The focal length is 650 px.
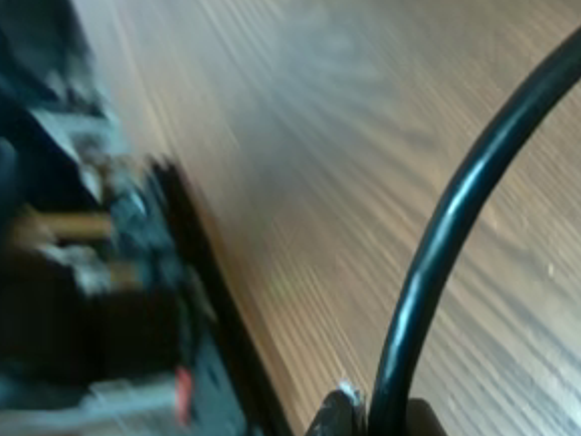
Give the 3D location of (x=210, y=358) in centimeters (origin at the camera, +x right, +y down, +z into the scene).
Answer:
(-4.9, 9.0, 43.5)

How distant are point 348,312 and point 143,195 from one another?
0.234 m

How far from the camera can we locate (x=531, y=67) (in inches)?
9.91

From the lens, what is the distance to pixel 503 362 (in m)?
0.264

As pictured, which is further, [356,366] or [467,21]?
[356,366]

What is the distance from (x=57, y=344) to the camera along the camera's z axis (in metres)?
0.379

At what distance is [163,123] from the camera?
60.3cm

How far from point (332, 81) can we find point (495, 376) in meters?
0.191

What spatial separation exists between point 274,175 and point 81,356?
15.4 cm

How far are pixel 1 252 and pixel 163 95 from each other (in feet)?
0.855

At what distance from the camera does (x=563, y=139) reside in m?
0.238

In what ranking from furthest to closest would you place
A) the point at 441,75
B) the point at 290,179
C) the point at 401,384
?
the point at 290,179
the point at 441,75
the point at 401,384

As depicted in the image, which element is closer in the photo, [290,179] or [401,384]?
[401,384]

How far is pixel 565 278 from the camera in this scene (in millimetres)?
238

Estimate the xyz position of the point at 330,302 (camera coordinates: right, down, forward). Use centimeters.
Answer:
(2.4, 4.8, 37.3)

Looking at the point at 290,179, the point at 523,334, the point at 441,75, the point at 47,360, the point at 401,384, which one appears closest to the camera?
the point at 401,384

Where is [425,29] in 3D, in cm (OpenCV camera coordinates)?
(6.6, -9.2, 30.6)

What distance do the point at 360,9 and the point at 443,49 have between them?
0.241 feet

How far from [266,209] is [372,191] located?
11.3cm

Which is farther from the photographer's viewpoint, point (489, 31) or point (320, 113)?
point (320, 113)

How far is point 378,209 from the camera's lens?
33.6cm

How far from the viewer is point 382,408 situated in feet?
0.266

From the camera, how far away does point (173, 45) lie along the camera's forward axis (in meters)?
0.583
